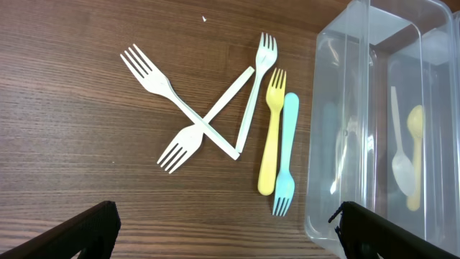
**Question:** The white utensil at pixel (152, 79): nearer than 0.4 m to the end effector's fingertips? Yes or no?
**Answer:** Yes

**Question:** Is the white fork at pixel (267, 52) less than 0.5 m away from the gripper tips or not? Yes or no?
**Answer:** Yes

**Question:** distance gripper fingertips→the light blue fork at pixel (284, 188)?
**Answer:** About 0.203 m straight-line.

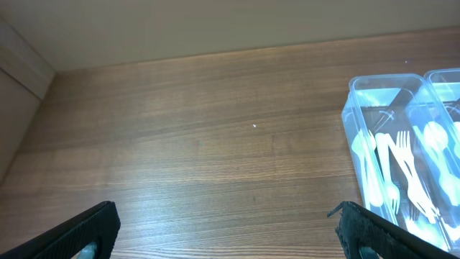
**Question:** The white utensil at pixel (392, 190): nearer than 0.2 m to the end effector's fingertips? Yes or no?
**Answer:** No

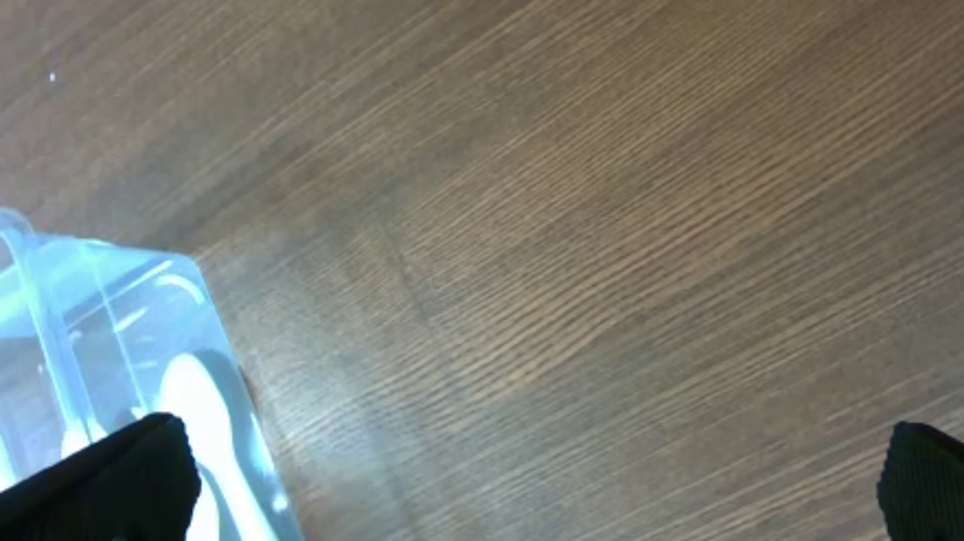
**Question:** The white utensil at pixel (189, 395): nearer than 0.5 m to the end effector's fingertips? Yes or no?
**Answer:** Yes

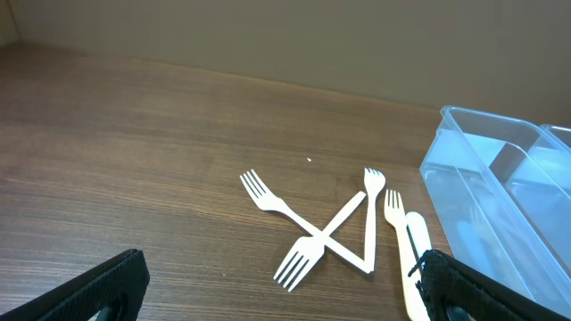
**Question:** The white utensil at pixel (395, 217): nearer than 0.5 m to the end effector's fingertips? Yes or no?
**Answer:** Yes

